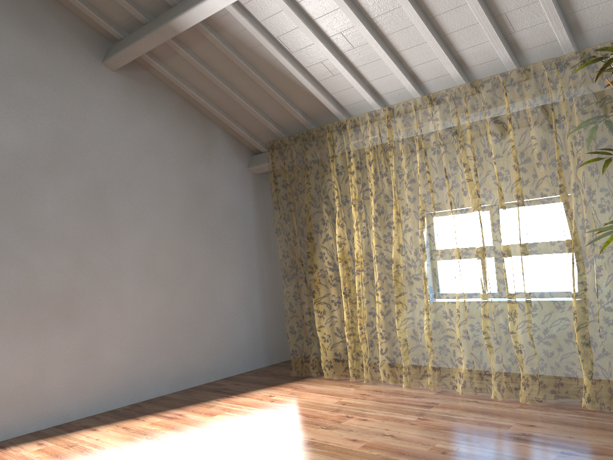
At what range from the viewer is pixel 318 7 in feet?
13.8

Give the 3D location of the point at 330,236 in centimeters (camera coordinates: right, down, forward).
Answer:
(68, 18, 1534)

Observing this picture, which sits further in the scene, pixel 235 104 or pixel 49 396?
pixel 235 104

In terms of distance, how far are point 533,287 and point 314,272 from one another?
540 inches

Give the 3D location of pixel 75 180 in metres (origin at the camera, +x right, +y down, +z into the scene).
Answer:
(-2.08, -0.44, 4.78)

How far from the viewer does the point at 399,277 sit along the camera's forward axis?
2071 cm

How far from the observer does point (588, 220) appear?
10.3m

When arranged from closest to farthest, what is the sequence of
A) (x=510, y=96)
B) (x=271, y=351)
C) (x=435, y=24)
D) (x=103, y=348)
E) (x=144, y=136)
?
(x=435, y=24) < (x=103, y=348) < (x=144, y=136) < (x=271, y=351) < (x=510, y=96)

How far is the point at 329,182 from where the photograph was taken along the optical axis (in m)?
15.9

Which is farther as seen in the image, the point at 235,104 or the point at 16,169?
the point at 235,104

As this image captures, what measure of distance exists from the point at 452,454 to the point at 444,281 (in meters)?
9.99

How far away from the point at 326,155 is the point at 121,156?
35.3ft

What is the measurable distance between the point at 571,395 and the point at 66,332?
938cm

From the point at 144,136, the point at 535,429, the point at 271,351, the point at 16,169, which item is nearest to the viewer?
the point at 535,429

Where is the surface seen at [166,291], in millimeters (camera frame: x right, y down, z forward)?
(-1421, 627, 5374)

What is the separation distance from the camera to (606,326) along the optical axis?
9.94 meters

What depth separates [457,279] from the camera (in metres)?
12.6

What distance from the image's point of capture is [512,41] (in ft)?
13.4

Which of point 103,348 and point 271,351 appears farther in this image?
point 271,351

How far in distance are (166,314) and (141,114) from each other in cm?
203

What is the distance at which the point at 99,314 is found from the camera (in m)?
4.82

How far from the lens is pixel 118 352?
4.93 meters

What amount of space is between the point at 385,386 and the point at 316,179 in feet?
37.0
